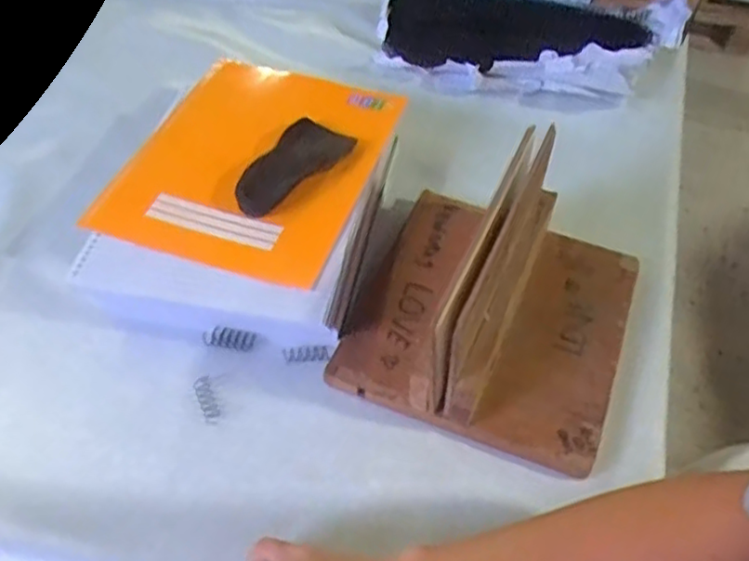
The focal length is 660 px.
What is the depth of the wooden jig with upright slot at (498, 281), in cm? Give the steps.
Edges: (554, 124), (442, 427)
True size ≈ 24.0 cm
Size in pixels = sqrt((554 - 442)^2 + (427 - 124)^2) = 323 px
Depth = focal length * true size / size in pixels = 660 * 24.0 / 323 = 49.0 cm
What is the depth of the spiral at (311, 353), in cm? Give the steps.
Edges: (282, 354), (334, 351)
True size ≈ 4.1 cm
Size in pixels = sqrt((334 - 282)^2 + (354 - 351)^2) = 52 px
Depth = focal length * true size / size in pixels = 660 * 4.1 / 52 = 52.0 cm
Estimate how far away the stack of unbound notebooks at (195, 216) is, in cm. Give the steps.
Edges: (77, 223), (356, 284)
True size ≈ 24.9 cm
Size in pixels = sqrt((356 - 77)^2 + (284 - 223)^2) = 286 px
Depth = focal length * true size / size in pixels = 660 * 24.9 / 286 = 57.5 cm
